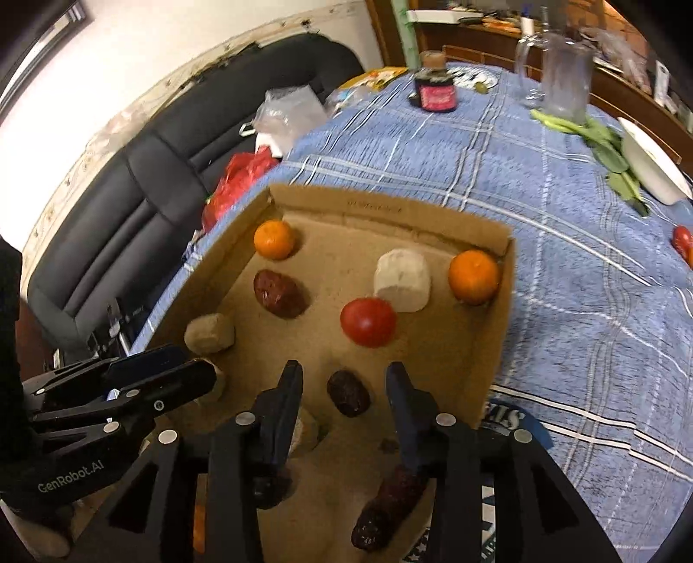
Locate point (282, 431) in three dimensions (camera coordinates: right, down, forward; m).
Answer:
(-0.019, 0.042, 0.076)

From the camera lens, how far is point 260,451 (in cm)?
6.6

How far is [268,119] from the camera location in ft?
1.77

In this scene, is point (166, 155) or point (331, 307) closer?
point (331, 307)

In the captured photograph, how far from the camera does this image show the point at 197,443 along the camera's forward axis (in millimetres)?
65

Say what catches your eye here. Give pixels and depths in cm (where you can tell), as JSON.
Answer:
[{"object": "small dark date", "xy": [348, 392], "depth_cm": 13.9}, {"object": "shallow cardboard box", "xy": [497, 338], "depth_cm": 11.7}, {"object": "red tomato", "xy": [368, 323], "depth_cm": 14.1}, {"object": "white bowl", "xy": [653, 164]}, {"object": "white cylinder", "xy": [402, 282], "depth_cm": 14.4}, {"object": "glass pitcher", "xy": [563, 78]}]

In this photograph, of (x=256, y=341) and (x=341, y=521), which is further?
(x=256, y=341)

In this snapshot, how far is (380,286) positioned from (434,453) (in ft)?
0.32

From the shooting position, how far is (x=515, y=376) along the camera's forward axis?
0.13m

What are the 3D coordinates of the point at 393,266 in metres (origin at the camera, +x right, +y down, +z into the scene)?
(0.029, -0.018, 0.148)

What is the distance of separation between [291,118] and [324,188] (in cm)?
51.7

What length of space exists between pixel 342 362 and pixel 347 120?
0.31m

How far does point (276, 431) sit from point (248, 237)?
0.18 metres

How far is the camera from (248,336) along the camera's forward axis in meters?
0.18

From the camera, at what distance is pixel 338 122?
30.0 cm

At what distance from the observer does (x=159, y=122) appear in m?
0.63

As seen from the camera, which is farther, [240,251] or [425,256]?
[240,251]

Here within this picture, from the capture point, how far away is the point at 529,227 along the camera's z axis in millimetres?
171
